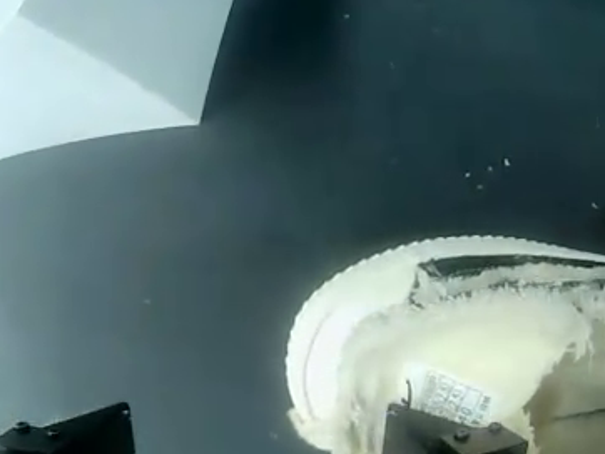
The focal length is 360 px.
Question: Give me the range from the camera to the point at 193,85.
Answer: Looks like 0.204 m.

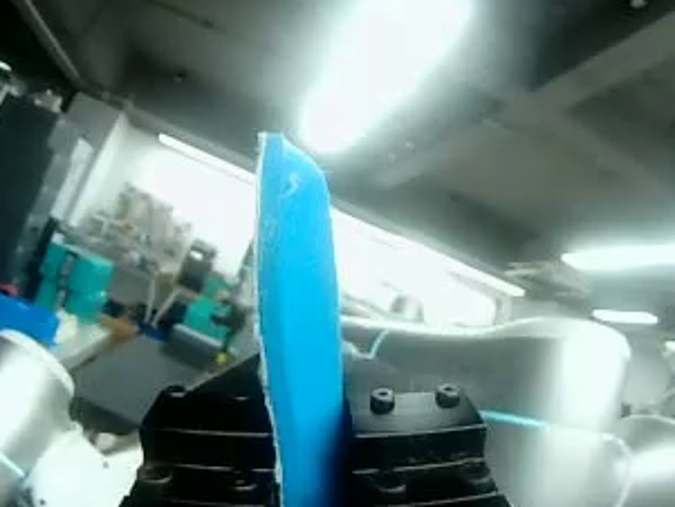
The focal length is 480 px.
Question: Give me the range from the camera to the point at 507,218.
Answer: Looks like 5.919 m.

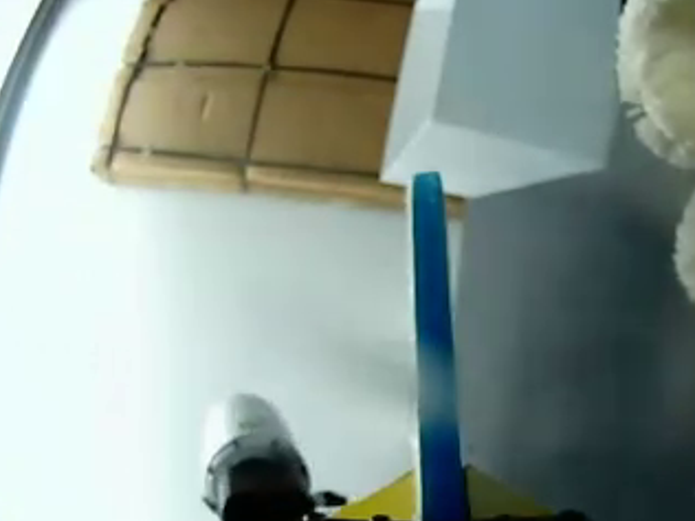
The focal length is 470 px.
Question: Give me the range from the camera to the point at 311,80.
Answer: Looks like 1.474 m.

